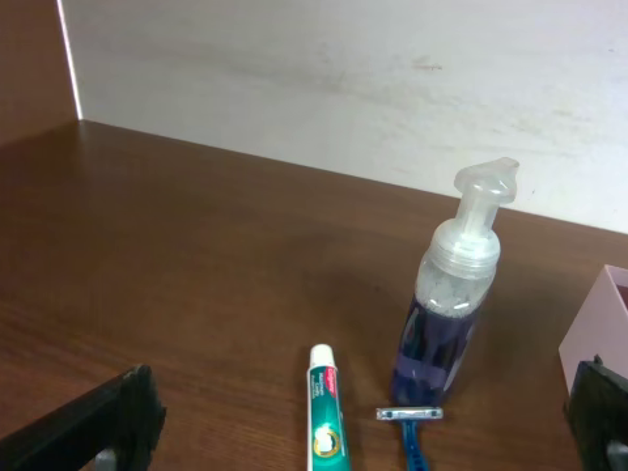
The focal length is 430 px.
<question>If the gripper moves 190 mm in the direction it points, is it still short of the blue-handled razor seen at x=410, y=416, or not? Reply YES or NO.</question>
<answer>NO.</answer>
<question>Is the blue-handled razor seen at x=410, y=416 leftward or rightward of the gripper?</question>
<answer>Right.</answer>
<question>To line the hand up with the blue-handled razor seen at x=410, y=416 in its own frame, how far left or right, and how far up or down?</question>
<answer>2.8 cm to the right, then 16.3 cm down.</answer>
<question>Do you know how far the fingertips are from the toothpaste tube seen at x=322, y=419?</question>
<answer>18.5 cm.</answer>
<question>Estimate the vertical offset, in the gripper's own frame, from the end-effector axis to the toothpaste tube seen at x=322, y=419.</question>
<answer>14.4 cm down.</answer>
